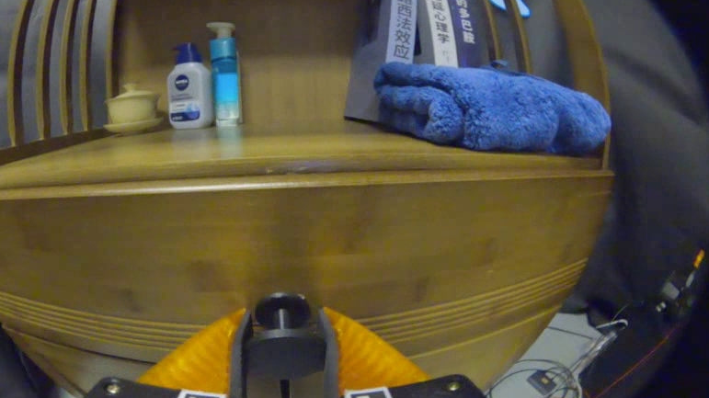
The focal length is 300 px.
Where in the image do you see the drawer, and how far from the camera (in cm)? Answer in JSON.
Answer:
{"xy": [280, 253], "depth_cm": 12.7}

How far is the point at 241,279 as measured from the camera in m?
0.126

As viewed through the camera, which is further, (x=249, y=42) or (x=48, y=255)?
(x=249, y=42)

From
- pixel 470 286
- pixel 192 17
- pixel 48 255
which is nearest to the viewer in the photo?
pixel 48 255

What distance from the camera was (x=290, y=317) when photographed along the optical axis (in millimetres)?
131

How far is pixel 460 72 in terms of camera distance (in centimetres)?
17.0

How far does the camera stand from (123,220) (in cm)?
10.1

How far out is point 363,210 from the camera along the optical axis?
13.1cm

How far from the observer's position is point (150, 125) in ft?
1.076

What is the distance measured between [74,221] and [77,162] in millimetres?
57

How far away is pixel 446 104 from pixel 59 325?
286 millimetres

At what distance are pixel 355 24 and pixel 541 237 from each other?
462 mm

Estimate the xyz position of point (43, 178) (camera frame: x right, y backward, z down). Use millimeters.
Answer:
(-155, -91, -13)

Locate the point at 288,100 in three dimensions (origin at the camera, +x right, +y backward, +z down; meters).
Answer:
(-0.099, -0.449, -0.181)

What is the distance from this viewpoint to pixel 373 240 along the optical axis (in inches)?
5.41

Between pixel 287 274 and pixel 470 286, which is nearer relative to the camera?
pixel 287 274

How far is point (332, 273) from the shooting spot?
0.449ft
